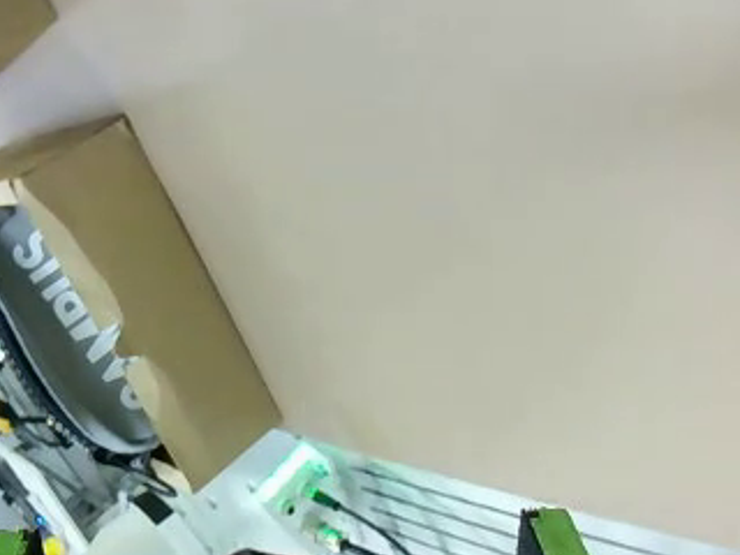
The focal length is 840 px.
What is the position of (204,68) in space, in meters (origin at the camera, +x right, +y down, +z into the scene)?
(-0.080, -0.106, 0.408)

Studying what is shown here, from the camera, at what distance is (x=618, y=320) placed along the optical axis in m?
0.316

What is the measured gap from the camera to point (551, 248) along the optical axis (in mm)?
320

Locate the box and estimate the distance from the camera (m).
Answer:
(165, 315), 0.515 m

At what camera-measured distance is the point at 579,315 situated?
33.0 centimetres

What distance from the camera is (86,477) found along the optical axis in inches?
97.76

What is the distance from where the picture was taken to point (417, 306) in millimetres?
401

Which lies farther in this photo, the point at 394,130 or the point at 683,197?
the point at 394,130

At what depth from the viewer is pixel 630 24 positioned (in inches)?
9.55

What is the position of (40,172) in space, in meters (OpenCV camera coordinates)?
(-0.190, -0.063, 0.461)

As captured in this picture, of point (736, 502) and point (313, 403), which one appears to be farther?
point (313, 403)

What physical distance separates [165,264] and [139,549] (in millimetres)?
399

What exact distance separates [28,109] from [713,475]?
1.717ft

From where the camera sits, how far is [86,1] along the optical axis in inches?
17.52

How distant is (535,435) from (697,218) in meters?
0.161

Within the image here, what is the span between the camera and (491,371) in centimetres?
39.0

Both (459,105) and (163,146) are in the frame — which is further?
(163,146)

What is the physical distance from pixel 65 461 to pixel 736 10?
8.335 ft
